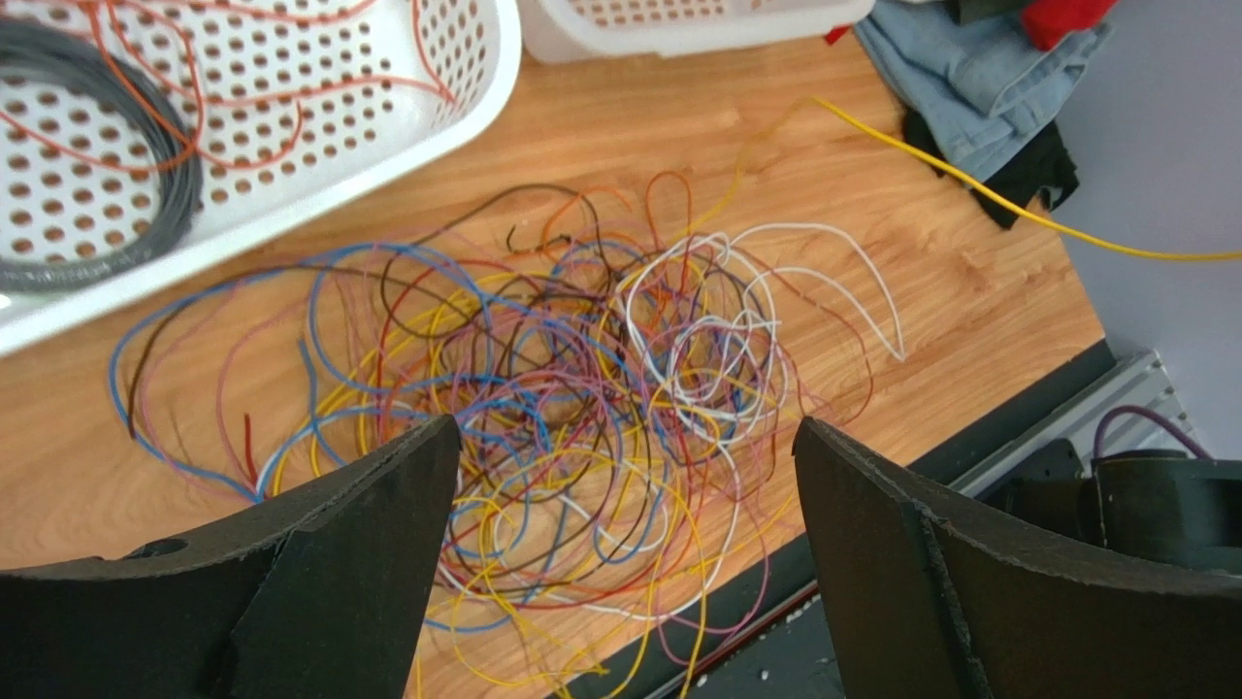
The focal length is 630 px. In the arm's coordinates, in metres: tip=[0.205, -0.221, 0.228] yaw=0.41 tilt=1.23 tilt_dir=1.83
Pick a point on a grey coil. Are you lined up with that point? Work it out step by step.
Grey coil: at (49, 56)
Spot straight below the gripper: (464, 506)
Gap right in the image ≈ -0.205 m
Gap up in the image ≈ 0.180 m
Image right, in the arm's axes = (cos(yaw), sin(yaw)) = (cos(0.41), sin(0.41)) = (0.917, 0.399)
Image up, in the arm's axes = (-sin(yaw), cos(yaw)) = (-0.399, 0.917)
Move = gap right × image right + gap up × image up = -0.205 × (0.917, 0.399) + 0.180 × (-0.399, 0.917) = (-0.260, 0.083) m
Target = tip + move = (0.205, -0.221) + (-0.260, 0.083) = (-0.055, -0.138) m
Distance to move = √((-0.260)² + 0.083²) = 0.273 m
Lined up (within 0.02 m)? 0.273 ≥ 0.02, so no
